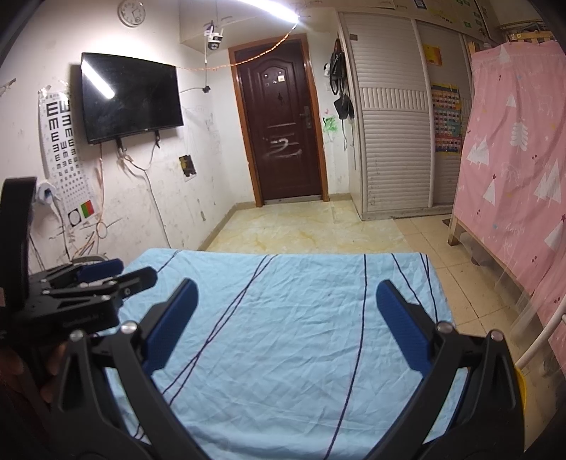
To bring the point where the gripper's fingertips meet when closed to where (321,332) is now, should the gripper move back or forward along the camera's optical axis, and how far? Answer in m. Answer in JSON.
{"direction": "forward", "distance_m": 0.090}

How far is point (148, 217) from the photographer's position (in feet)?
4.044

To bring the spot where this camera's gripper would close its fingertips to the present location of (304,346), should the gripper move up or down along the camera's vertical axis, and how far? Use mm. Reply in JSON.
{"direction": "down", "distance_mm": 94}

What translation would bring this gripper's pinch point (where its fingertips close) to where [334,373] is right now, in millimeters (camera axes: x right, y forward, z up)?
(44, 39, -108)

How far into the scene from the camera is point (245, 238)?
2066 mm

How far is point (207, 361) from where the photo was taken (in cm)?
19.3

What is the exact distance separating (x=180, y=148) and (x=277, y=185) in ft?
4.279

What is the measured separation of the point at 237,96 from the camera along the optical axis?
2155 mm

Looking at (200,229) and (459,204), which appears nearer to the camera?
(459,204)

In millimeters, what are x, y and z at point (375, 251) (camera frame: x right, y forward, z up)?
(675, 1559, -215)

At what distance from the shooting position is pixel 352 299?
0.254 meters

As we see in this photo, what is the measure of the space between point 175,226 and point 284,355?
1593 mm

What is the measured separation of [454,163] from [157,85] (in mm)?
2707

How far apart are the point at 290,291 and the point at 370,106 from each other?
1800mm

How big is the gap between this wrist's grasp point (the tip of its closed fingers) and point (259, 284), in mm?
190

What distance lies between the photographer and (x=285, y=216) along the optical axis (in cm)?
235.6

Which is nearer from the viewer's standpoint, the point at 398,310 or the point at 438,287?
the point at 398,310

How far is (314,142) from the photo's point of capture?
2.376 metres

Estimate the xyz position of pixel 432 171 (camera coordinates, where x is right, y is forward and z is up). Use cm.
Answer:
(139.6, 170.0, 49.0)

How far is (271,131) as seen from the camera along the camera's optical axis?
93.67 inches

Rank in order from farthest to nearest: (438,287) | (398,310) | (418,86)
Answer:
(418,86), (438,287), (398,310)

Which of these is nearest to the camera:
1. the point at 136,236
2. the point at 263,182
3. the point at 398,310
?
the point at 398,310

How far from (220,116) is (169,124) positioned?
1058 mm

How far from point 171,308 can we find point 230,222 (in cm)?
246.2

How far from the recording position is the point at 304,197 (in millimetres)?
2675

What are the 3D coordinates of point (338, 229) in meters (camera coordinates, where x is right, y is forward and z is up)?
(0.470, 1.959, -0.054)

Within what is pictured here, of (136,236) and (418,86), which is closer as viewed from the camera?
(136,236)
